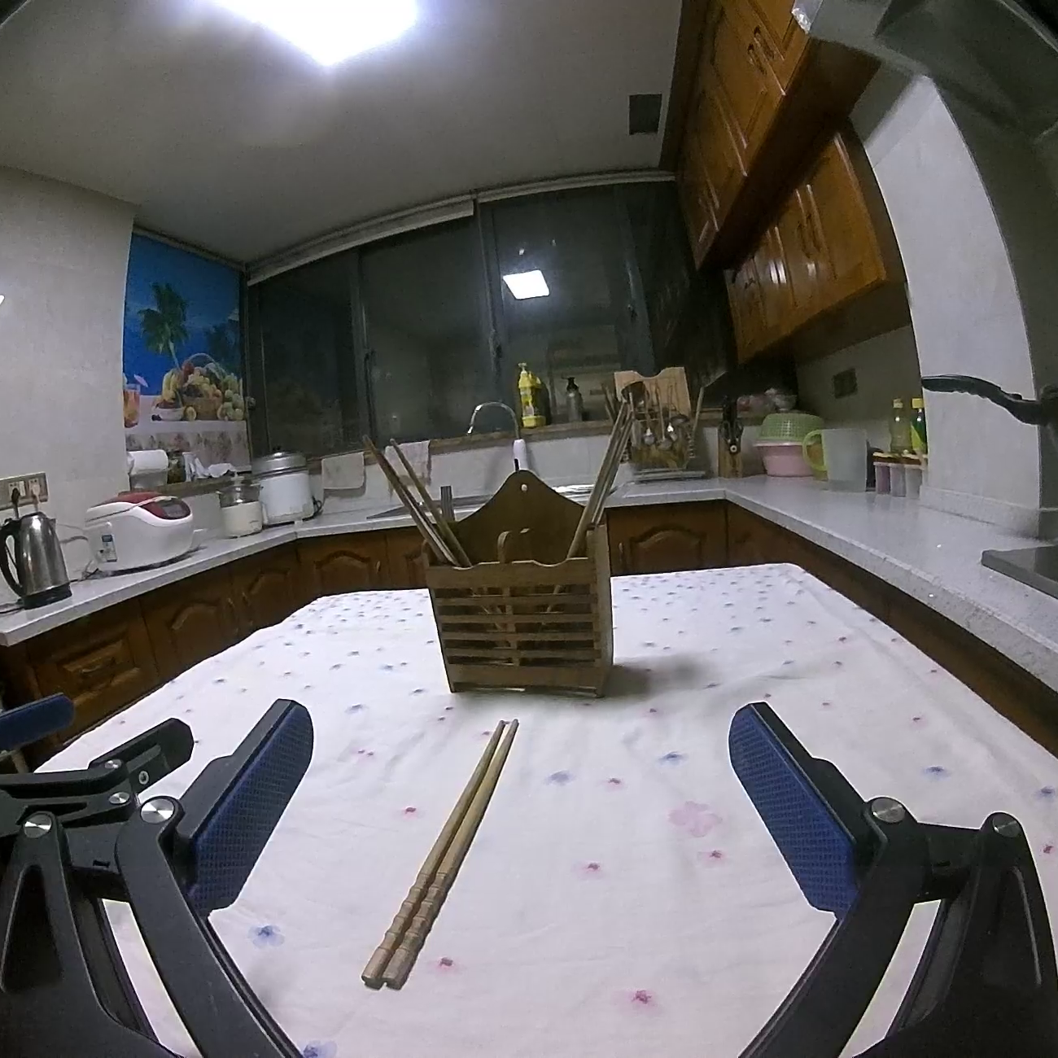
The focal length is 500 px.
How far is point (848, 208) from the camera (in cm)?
69.7
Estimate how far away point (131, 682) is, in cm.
90.3
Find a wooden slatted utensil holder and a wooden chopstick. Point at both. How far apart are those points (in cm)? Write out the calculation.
Wooden slatted utensil holder: at (518, 622), depth ≈ 40.9 cm
Wooden chopstick: at (395, 975), depth ≈ 15.2 cm
Difference across the image ≈ 13.3 cm
Depth difference = 40.9 - 15.2 = 25.7 cm
Straight-line distance = √(difference across the image² + depth difference²) = √(13.3² + 25.7²) = 28.9 cm
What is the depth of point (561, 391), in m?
2.000
